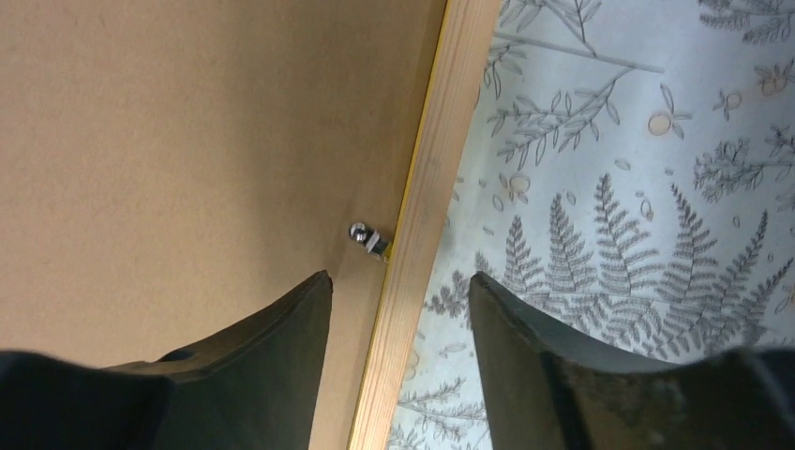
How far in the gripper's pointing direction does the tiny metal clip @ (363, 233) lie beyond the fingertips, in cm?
1.7 cm
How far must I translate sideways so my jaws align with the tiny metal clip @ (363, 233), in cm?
Left by 1.4 cm
